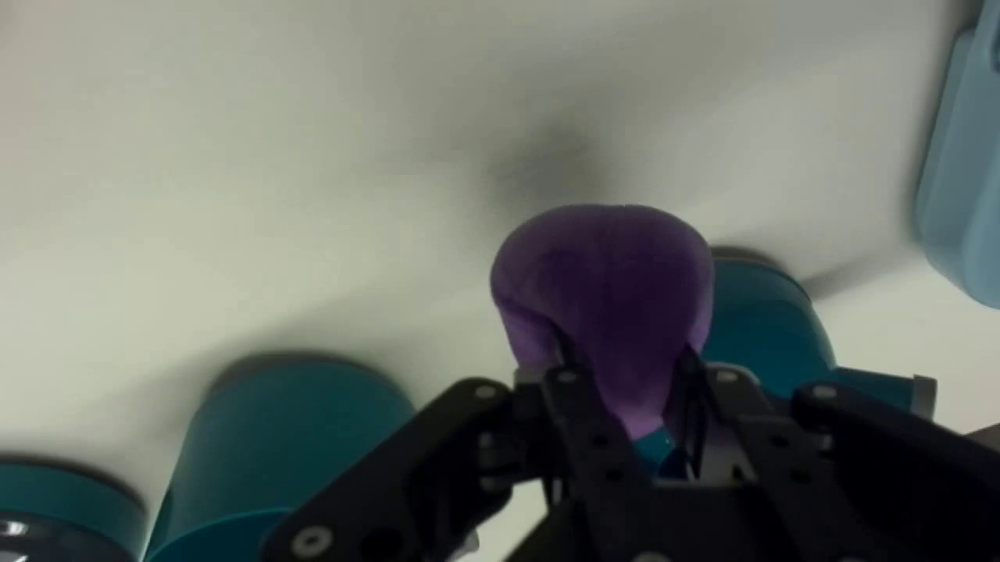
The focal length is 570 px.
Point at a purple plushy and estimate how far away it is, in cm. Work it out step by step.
Pixel: (602, 266)
Endpoints: (501, 246), (685, 343)
Size in the image = √((685 - 501)² + (343 - 246)²) = 208 px
Physical size ≈ 5.7 cm
Distance = focal length × physical size / size in the image = 570 × 5.7 / 208 = 15.6 cm
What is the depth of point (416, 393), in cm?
29.0
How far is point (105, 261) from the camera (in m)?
0.214
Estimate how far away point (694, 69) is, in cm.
20.5
